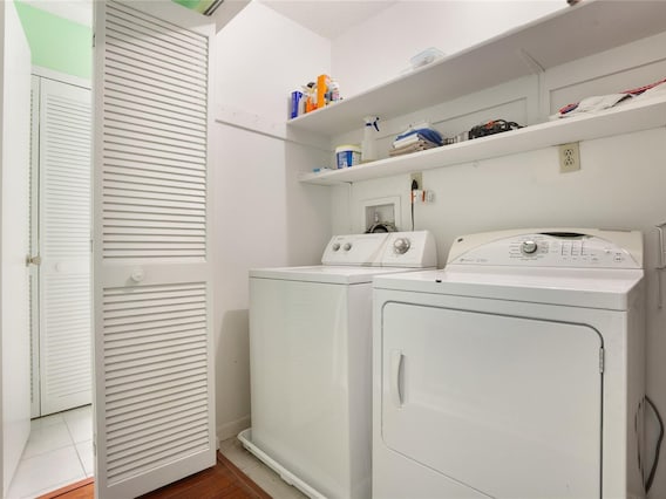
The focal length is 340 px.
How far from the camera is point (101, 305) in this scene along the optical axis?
141 centimetres

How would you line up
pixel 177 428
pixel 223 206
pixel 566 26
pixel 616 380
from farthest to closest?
pixel 223 206, pixel 177 428, pixel 566 26, pixel 616 380

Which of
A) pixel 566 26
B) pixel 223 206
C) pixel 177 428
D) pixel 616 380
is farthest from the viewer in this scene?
pixel 223 206

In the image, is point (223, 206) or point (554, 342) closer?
point (554, 342)

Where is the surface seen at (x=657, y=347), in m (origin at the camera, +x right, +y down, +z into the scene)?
(1.24, 0.37, 1.31)

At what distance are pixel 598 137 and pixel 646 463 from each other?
130 centimetres

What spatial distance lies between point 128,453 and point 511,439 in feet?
4.93

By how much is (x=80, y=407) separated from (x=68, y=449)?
0.61m

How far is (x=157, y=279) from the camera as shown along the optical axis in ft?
5.10

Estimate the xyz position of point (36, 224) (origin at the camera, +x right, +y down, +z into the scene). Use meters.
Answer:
(-1.93, -0.16, 2.21)

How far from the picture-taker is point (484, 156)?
5.71 ft

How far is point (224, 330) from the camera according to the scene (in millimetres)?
2019

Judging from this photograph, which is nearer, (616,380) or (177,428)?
(616,380)

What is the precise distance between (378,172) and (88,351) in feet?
7.76

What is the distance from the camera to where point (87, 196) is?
2.42 m

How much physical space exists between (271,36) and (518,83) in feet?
5.25

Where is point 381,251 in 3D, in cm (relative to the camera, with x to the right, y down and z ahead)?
(28, 1, 200)

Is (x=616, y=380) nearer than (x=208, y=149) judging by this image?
Yes

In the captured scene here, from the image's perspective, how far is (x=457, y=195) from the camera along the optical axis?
190cm

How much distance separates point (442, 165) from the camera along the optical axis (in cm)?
194

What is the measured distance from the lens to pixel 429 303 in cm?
114

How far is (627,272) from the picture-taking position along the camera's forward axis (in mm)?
1209

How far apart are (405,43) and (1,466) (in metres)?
2.99
